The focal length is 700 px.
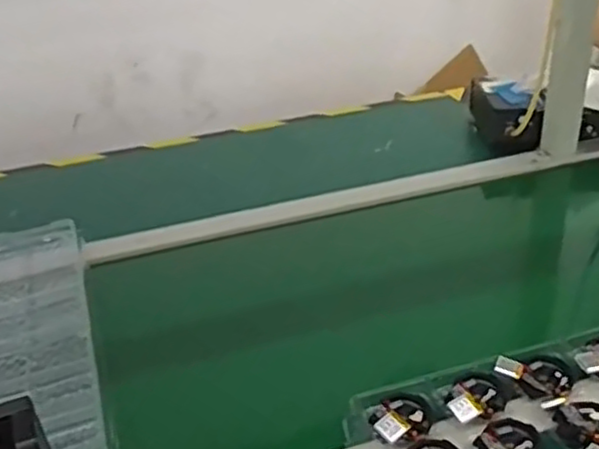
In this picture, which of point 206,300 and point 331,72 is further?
point 331,72

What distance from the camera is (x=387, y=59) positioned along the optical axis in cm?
217.7

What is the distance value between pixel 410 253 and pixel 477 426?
1.099ft

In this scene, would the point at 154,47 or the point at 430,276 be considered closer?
the point at 430,276

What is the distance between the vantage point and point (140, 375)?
701 millimetres

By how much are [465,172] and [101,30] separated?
122.7cm

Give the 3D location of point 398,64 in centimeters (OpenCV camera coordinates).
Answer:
(30.7, -48.7, 219.7)

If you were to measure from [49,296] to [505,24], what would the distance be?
1.807 meters

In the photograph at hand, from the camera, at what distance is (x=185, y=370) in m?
0.718

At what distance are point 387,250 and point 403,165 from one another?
250mm

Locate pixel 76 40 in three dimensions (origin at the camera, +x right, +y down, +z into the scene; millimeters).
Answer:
(-582, -476, 1903)

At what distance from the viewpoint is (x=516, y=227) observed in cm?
100.1

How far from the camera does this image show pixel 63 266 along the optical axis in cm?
83.3

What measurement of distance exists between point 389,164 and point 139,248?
16.23 inches

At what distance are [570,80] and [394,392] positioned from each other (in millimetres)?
582

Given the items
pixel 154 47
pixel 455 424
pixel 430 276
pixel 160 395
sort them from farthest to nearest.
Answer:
pixel 154 47, pixel 430 276, pixel 160 395, pixel 455 424

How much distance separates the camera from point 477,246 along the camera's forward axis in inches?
36.17

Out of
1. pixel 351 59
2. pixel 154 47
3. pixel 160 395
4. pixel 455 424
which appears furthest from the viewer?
pixel 351 59

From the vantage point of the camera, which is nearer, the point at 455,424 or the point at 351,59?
the point at 455,424

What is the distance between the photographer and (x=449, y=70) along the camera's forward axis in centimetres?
225.1

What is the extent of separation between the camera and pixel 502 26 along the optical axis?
7.152 feet

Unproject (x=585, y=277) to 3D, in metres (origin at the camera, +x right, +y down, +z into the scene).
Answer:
(0.455, 0.085, 1.093)

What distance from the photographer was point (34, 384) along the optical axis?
646mm
